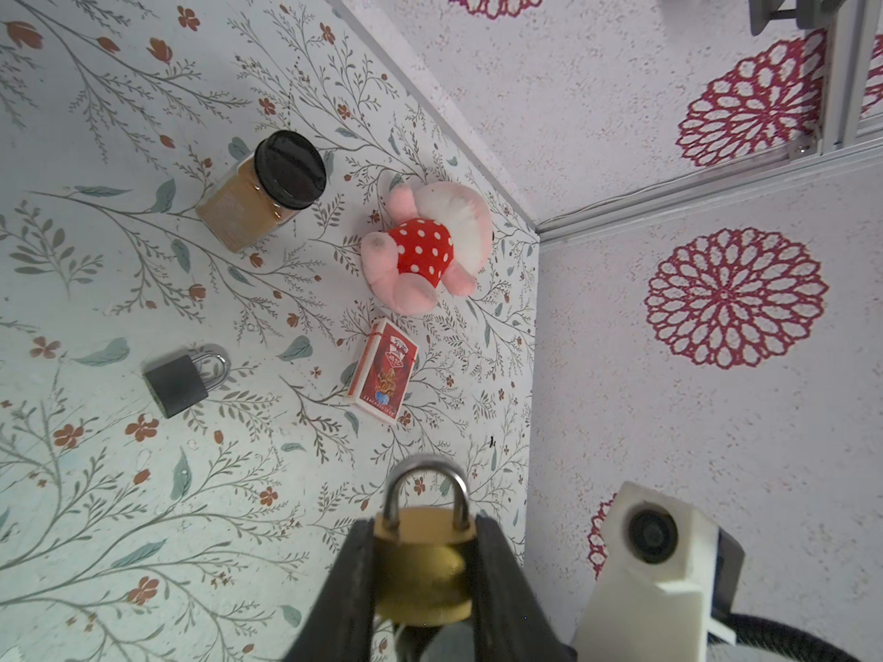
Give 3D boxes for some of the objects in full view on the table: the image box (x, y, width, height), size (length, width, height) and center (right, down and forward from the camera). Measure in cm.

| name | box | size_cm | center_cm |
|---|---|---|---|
| jar with black lid | [196, 130, 130, 122] | [4.5, 4.0, 10.6] | [-13.3, -8.6, 25.6] |

